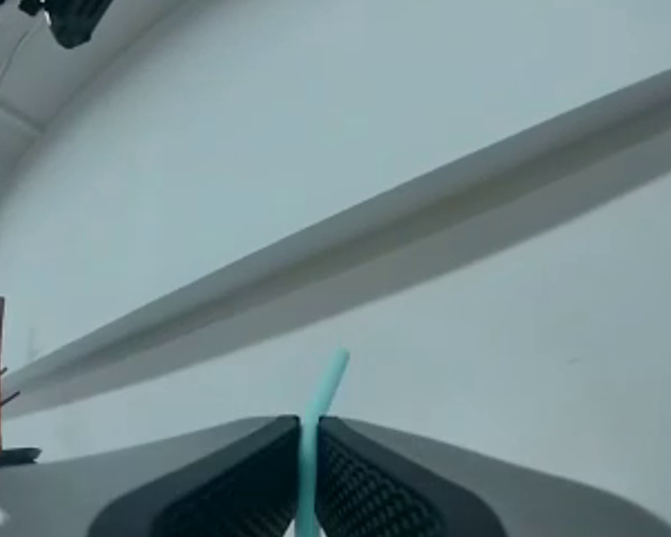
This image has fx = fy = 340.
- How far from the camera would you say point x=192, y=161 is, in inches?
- 35.4 inches
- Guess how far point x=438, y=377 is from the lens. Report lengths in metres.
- 0.655 metres
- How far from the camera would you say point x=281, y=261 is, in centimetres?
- 79.4 centimetres
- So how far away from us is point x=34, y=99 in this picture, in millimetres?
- 1522 millimetres
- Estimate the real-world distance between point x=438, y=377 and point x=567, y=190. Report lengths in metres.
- 0.492 metres
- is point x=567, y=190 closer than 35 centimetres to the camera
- nope
